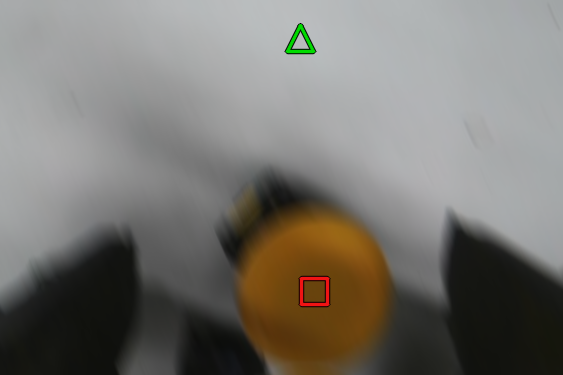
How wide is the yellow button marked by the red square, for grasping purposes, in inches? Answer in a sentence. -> The real-world width of the yellow button marked by the red square is close to 1.5 inches.
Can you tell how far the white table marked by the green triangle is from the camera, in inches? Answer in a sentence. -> Measured from the camera, the white table marked by the green triangle is 8.0 inches away.
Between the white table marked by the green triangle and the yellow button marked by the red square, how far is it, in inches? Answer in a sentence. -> The real-world distance between the yellow button marked by the red square and the white table marked by the green triangle is approximately 4.2 inches.
